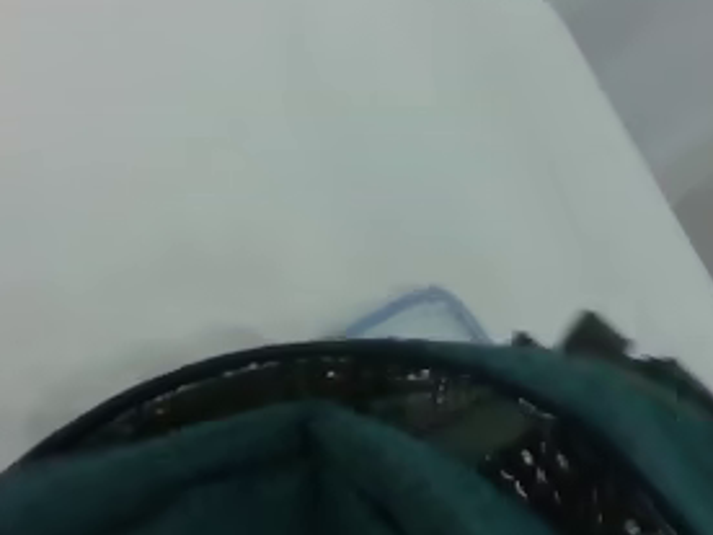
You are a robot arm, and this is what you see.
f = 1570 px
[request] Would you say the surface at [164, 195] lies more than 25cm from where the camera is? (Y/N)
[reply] Y
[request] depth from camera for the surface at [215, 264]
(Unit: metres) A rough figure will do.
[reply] 0.51m
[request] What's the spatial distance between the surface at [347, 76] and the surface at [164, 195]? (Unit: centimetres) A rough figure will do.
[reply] 17cm
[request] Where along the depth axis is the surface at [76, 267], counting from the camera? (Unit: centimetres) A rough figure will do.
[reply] 45cm
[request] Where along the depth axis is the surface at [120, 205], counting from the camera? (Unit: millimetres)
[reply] 483mm
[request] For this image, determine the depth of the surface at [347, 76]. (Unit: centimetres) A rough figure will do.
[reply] 65cm
